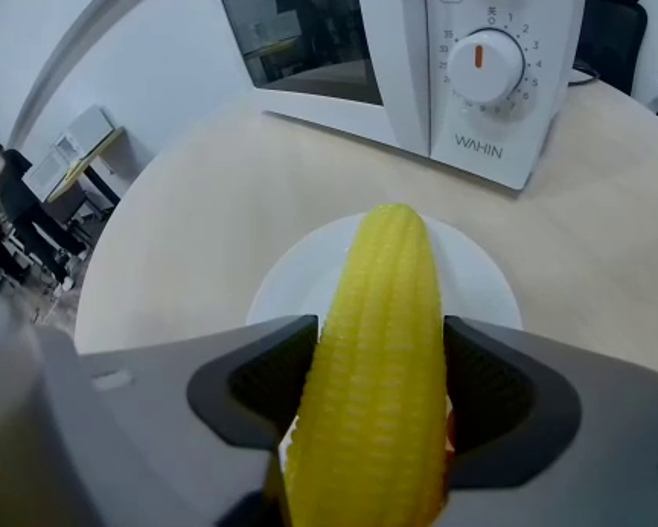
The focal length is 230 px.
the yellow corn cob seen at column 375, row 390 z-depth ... 3 in.
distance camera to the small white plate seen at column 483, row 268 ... 5 in.
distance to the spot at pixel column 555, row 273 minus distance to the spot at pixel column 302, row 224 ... -4 in.
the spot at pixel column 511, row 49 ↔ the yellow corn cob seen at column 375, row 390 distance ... 6 in.
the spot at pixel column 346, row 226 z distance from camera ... 6 in.
